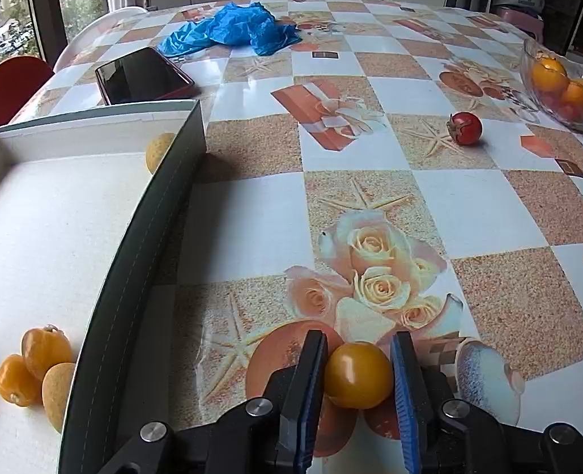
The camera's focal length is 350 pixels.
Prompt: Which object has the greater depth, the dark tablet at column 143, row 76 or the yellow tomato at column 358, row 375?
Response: dark tablet

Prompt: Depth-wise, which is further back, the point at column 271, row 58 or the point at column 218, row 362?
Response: point at column 271, row 58

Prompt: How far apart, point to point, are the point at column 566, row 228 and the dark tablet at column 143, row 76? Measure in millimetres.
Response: 363

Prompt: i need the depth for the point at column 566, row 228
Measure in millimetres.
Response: 161

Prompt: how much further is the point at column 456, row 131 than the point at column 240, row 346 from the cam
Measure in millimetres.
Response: 72

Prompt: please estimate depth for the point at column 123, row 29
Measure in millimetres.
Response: 451

